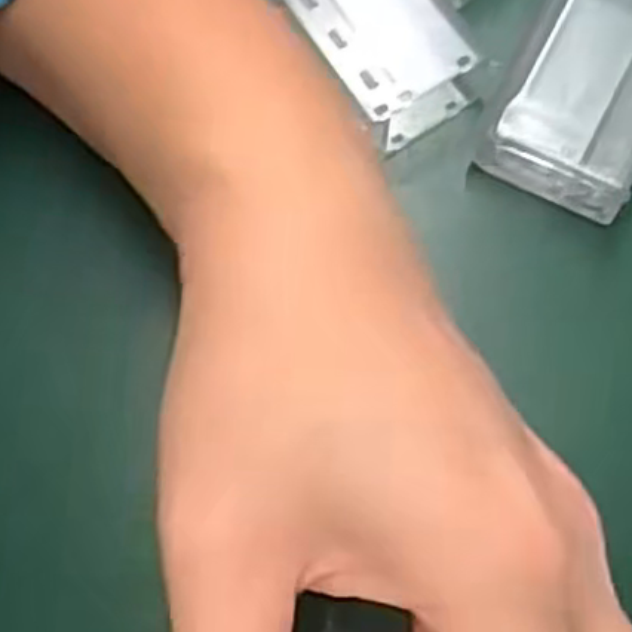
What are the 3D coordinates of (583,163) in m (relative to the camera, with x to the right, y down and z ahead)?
(0.059, -0.034, 0.221)

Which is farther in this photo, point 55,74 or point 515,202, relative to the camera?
point 515,202

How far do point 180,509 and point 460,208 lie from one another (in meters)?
0.120

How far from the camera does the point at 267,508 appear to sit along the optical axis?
157 mm

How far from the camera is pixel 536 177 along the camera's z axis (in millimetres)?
239

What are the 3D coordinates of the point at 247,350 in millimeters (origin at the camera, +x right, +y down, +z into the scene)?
(-11, 6, 163)

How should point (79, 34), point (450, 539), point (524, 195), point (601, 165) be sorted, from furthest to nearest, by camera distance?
point (524, 195)
point (601, 165)
point (79, 34)
point (450, 539)

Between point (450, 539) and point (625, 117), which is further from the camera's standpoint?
point (625, 117)

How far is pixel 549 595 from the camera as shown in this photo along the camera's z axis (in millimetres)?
148

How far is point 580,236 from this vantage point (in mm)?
246

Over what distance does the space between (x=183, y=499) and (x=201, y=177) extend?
0.057m

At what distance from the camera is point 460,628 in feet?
0.481

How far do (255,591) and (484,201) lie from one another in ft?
0.414

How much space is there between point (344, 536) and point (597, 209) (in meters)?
0.120

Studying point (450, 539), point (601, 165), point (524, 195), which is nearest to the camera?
point (450, 539)

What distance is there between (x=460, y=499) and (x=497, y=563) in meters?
0.011

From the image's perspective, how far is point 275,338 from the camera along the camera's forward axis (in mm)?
162

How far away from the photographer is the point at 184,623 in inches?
6.25

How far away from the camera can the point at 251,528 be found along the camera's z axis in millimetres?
158

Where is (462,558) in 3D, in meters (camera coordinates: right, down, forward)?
(0.022, 0.036, 0.147)

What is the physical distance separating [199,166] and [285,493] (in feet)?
0.200

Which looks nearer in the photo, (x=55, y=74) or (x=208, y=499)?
(x=208, y=499)

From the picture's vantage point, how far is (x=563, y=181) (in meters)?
0.236
